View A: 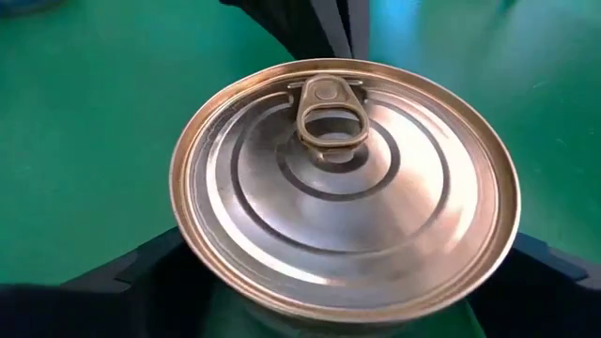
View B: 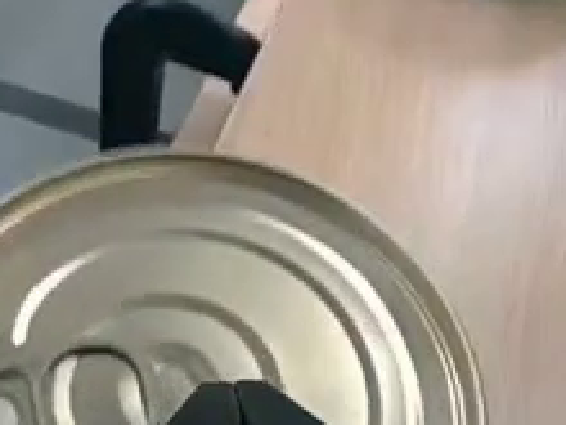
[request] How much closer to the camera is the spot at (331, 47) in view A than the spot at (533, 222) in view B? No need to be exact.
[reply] 0.09 m
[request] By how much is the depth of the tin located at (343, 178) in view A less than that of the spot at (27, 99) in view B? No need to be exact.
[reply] 1.34 m
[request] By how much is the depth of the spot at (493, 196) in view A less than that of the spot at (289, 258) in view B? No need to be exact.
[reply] 0.08 m
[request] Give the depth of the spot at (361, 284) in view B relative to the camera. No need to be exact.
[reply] roughly 0.15 m
